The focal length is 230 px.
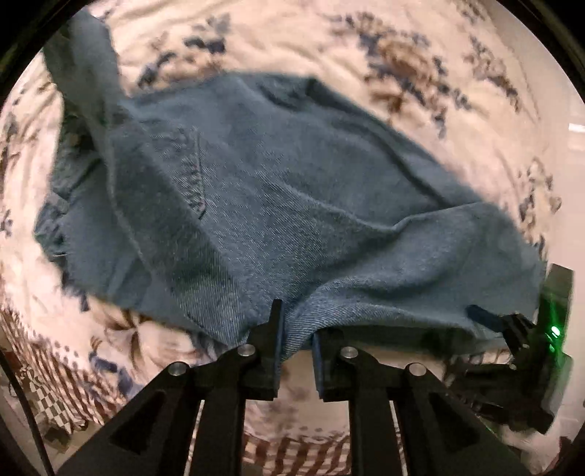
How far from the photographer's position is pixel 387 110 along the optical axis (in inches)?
7.09

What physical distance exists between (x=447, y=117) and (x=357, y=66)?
12.2 cm

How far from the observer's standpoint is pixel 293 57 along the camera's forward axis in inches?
6.55

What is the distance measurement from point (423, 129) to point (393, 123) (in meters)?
0.039

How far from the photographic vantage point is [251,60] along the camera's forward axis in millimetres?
163

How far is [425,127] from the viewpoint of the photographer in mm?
186

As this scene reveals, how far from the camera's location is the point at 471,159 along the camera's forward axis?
0.642 ft

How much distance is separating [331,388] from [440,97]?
307 millimetres

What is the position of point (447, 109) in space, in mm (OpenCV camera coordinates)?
(183, -170, 187)

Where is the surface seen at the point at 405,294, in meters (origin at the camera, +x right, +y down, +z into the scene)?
(0.069, 0.028, 0.129)

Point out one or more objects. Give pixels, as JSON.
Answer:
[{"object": "floral bedspread", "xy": [421, 48]}]

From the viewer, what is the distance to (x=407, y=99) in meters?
0.180

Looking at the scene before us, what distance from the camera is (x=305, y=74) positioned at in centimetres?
16.9

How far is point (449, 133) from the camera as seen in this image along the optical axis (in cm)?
19.0
